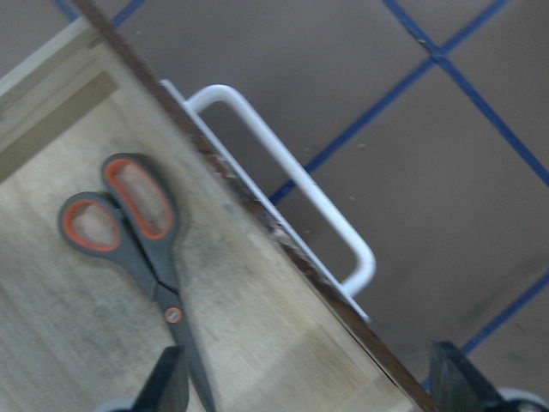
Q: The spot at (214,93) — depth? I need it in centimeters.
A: 25.2
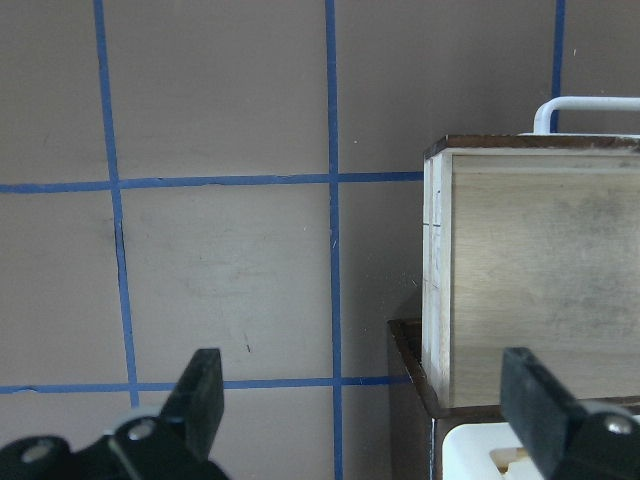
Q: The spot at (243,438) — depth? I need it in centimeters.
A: 55.4
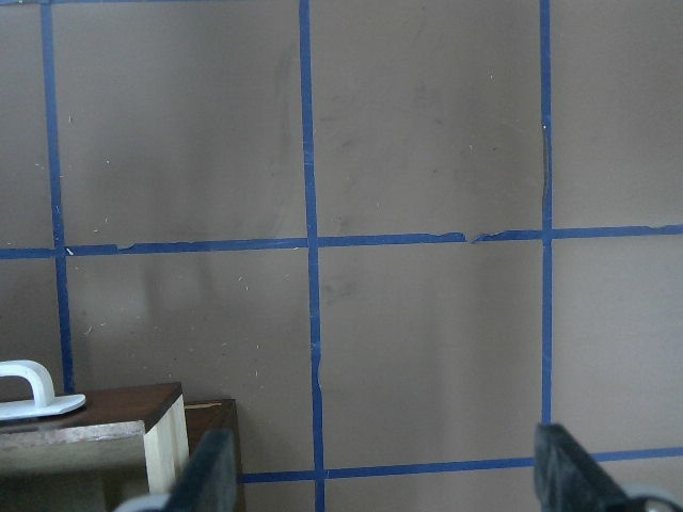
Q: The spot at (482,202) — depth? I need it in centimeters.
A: 49.7
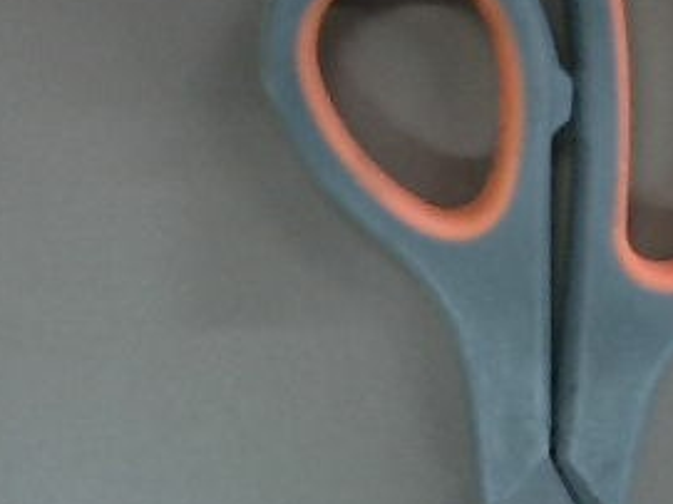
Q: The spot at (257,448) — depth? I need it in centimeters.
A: 18.6
